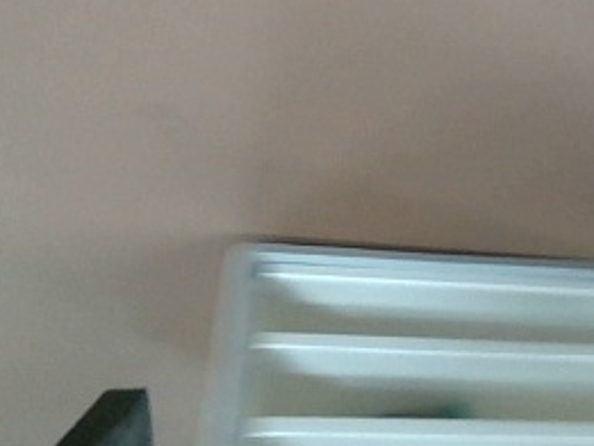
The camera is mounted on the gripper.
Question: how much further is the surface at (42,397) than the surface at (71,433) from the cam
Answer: 55.3 centimeters

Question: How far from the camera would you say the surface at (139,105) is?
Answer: 56.4 centimeters

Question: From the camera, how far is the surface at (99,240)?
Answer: 62.1 centimeters

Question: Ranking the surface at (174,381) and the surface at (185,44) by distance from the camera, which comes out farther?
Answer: the surface at (174,381)

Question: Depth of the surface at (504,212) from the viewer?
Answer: 59.3 centimeters

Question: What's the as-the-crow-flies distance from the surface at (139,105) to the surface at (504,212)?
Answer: 24.6 centimeters

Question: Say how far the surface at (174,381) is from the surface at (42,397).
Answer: 9.5 centimeters

